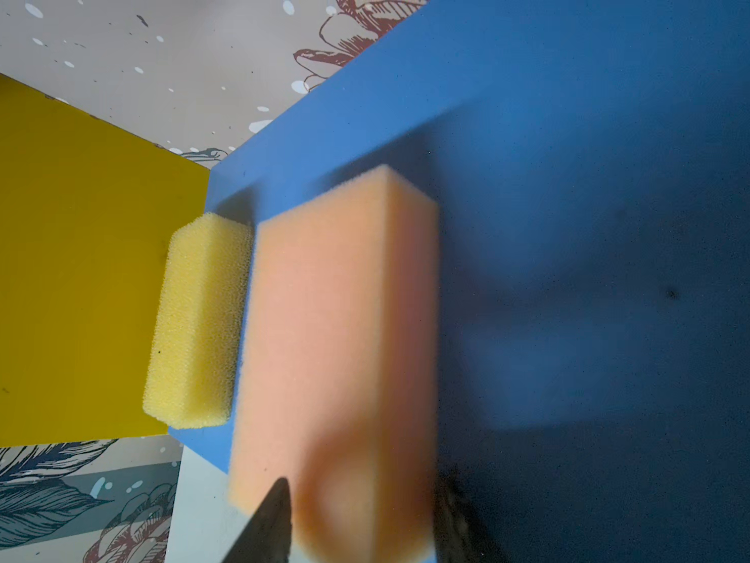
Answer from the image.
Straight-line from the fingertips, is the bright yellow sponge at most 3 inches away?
No.
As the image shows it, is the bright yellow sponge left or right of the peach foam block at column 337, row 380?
left
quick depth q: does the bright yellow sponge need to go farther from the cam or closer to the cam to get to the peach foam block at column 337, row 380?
closer
